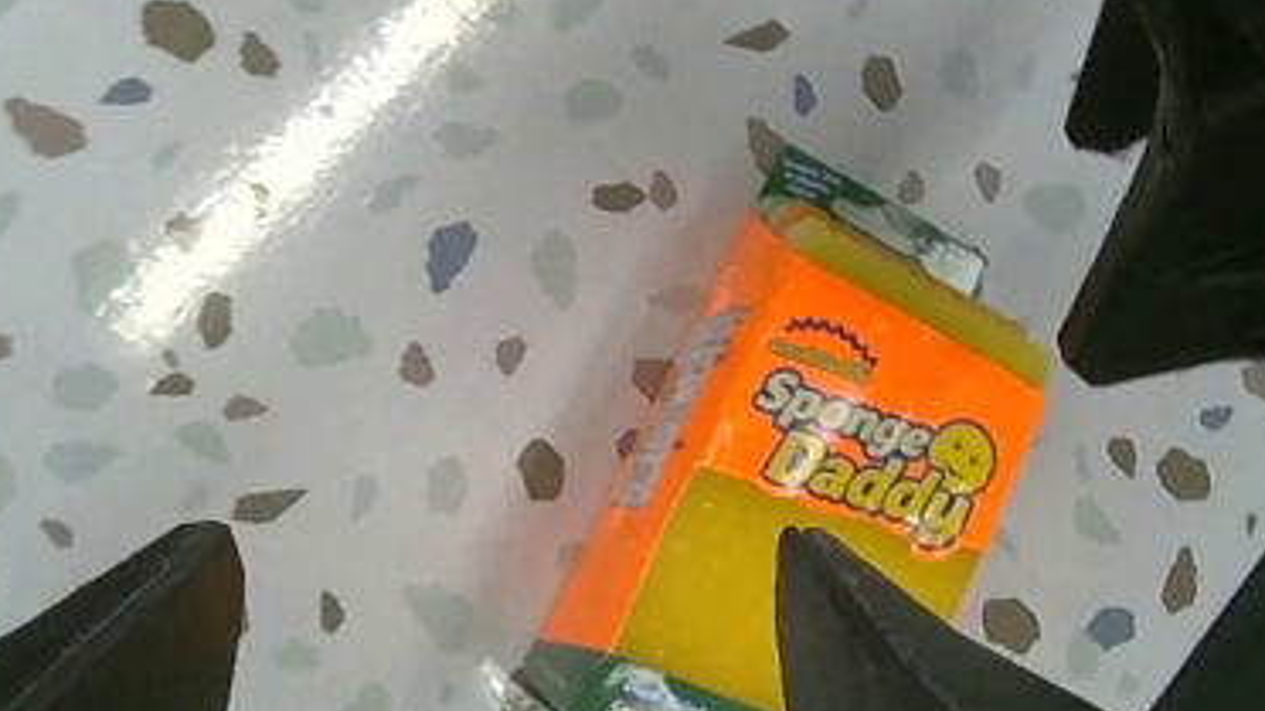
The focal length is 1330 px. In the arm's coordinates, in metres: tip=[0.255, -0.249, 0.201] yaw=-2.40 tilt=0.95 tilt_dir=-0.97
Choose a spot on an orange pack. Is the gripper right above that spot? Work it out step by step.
Orange pack: pixel (845, 399)
Where the gripper would land: (389, 496)
Offset right in the picture ≈ 0.094 m
Offset up in the picture ≈ 0.023 m
Picture right, in the arm's axes = (cos(yaw), sin(yaw)) = (cos(-2.40), sin(-2.40)) = (-0.737, -0.675)
Picture up, in the arm's axes = (-sin(yaw), cos(yaw)) = (0.675, -0.737)
Move = offset right × picture right + offset up × picture up = 0.094 × (-0.737, -0.675) + 0.023 × (0.675, -0.737) = (-0.054, -0.080) m
Target = tip + move = (0.255, -0.249) + (-0.054, -0.080) = (0.201, -0.329) m
Length of the move = √((-0.054)² + (-0.080)²) = 0.097 m
Lined up (within 0.02 m)? 0.097 ≥ 0.02, so no
